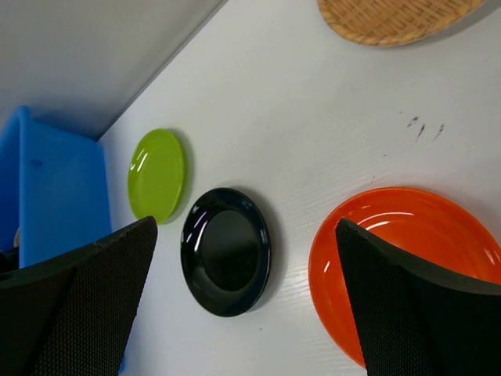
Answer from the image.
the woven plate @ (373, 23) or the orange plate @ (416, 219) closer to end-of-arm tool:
the orange plate
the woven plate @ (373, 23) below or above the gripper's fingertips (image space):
above
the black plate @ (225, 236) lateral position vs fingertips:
left: 3 cm
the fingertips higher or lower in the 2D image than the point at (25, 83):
lower
